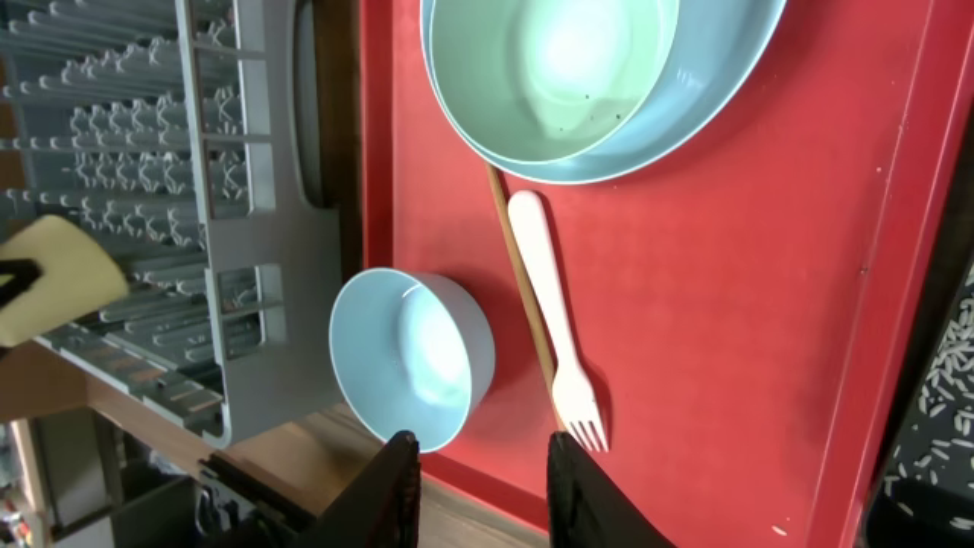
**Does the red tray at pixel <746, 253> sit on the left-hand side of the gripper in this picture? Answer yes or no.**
no

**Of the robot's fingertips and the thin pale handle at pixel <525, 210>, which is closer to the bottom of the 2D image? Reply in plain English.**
The robot's fingertips are closer to the bottom edge than the thin pale handle at pixel <525, 210>.

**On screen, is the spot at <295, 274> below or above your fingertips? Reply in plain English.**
In the image, the spot at <295, 274> is above the fingertips.

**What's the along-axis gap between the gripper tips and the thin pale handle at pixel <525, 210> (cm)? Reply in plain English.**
The forward offset of the thin pale handle at pixel <525, 210> from the gripper's fingertips along the gripper's axis is 19.9 cm.

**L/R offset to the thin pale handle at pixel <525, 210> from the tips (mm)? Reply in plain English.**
Taken left-right from the claw, the thin pale handle at pixel <525, 210> is located 23 mm right.

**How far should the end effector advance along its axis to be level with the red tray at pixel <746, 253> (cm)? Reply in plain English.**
Only counting the approach direction, the red tray at pixel <746, 253> is forward of the fingertip plane by 14.1 cm.

